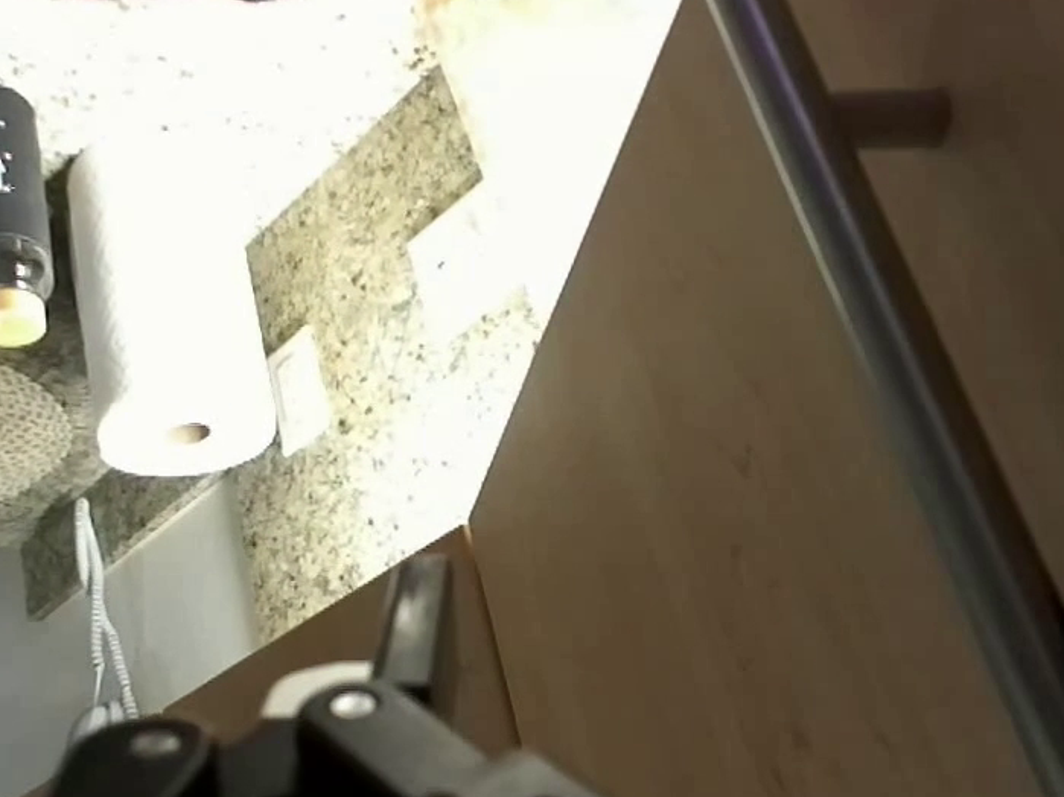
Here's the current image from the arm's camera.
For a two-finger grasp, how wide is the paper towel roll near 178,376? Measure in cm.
15.3

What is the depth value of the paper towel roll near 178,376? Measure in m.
0.968

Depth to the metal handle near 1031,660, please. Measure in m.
0.140

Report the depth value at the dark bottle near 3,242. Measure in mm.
910

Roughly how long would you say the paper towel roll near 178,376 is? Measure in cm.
32.1

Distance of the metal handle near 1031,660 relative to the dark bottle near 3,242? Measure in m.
0.950

